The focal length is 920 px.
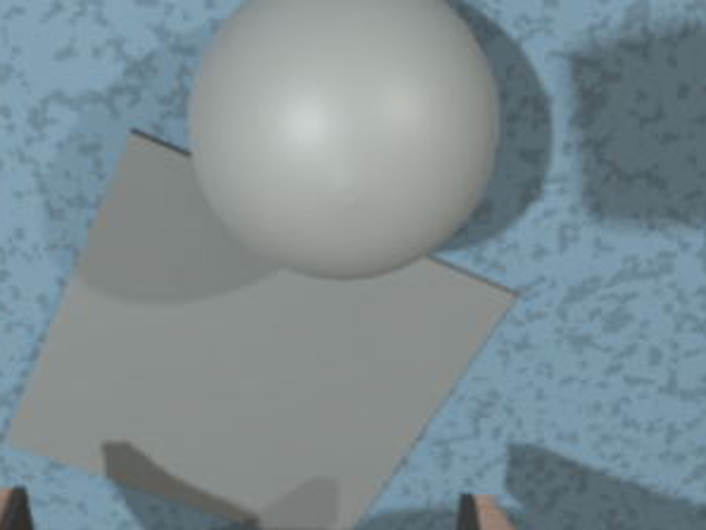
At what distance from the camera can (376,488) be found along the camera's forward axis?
176 mm

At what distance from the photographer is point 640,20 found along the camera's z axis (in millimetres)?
133

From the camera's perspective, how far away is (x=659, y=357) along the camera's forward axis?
165mm

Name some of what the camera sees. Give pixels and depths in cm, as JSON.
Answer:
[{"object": "tile", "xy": [241, 362], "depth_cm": 16.0}, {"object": "ball", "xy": [343, 122], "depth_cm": 9.9}]

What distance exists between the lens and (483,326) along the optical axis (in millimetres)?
158

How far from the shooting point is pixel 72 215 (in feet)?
0.479
